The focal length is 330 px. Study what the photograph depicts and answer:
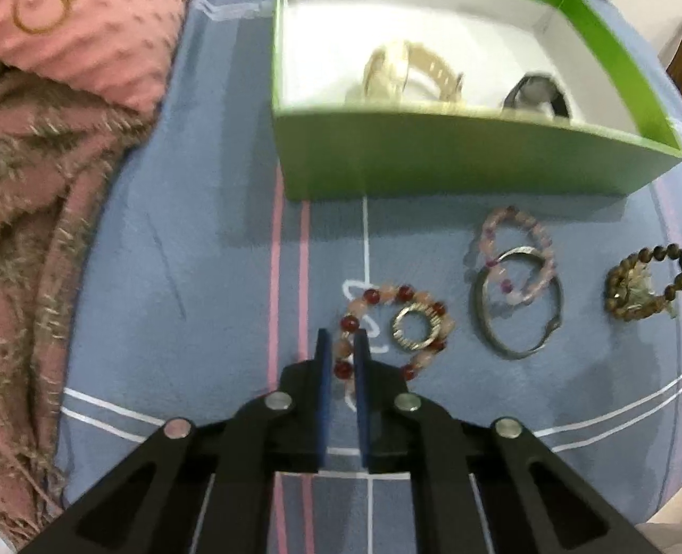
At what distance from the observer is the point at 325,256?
0.524 ft

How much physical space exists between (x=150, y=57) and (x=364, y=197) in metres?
0.161

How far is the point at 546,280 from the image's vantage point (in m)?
0.156

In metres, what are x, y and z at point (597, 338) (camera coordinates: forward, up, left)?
(0.161, -0.043, -0.165)

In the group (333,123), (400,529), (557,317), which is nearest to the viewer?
(333,123)

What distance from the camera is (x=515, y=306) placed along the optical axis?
16.1cm

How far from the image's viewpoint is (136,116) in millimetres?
155

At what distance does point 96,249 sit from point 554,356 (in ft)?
0.892

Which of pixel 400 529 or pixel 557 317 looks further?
pixel 557 317

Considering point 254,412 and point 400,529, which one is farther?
point 400,529

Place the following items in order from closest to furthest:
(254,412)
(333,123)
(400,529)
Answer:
(254,412), (333,123), (400,529)

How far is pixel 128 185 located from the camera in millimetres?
158

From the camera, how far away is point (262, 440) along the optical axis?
0.209ft

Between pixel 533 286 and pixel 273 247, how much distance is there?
0.141 metres

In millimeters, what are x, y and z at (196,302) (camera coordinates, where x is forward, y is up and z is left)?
(150, -13, 71)

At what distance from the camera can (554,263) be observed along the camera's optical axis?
160mm

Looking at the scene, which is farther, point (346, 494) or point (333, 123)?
point (346, 494)

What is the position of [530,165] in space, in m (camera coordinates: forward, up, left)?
(0.140, 0.056, -0.098)

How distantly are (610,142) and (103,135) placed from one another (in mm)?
277

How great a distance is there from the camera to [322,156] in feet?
0.407

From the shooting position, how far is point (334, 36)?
0.631 ft

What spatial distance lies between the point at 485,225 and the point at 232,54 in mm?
205
